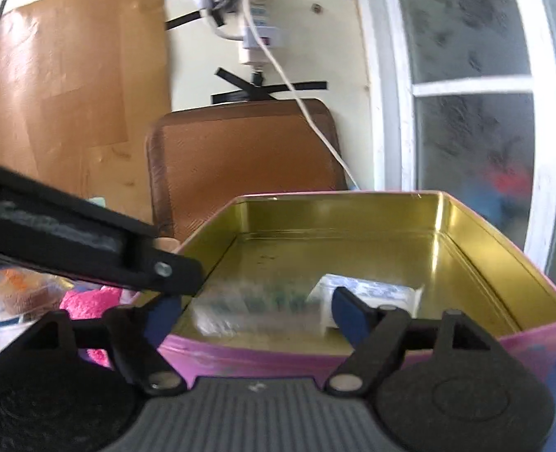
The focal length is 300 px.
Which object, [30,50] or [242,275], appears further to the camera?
[30,50]

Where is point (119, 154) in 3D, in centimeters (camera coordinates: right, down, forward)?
(-29.8, -13.6, 51.7)

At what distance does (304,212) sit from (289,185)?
0.154 metres

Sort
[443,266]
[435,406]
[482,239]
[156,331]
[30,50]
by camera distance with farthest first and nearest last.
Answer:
[30,50] → [443,266] → [482,239] → [156,331] → [435,406]

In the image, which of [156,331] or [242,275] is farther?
[242,275]

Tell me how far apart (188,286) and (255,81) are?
523mm

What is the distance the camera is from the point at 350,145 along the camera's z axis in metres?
0.636

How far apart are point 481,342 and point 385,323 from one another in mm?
30

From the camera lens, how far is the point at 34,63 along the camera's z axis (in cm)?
40.2

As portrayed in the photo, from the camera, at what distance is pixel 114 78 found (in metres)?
0.467

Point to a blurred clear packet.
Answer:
(259,309)

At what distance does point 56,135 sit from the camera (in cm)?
46.7

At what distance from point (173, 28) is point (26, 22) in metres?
0.339

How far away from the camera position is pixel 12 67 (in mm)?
386

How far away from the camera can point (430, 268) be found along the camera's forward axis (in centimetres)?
33.2

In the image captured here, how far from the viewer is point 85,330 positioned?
0.072 m

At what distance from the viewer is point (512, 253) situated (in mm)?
214

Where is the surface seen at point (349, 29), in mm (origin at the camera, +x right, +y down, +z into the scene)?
(166, -429, 563)
